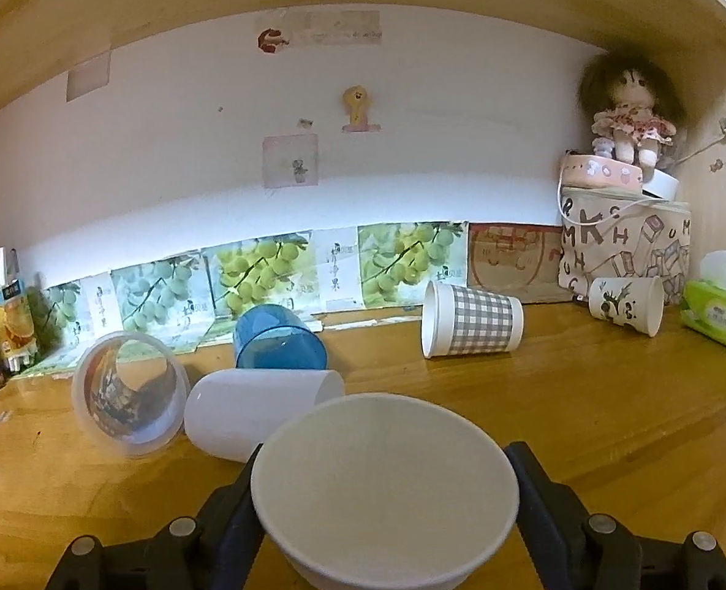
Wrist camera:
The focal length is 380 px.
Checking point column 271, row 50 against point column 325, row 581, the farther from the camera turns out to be point column 271, row 50.
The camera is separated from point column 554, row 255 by 54.5 centimetres.
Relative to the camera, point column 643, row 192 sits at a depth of 43.2 centimetres.
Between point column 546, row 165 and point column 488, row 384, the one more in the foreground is point column 488, row 384.
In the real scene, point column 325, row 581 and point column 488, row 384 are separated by 24.8 centimetres, point to point.
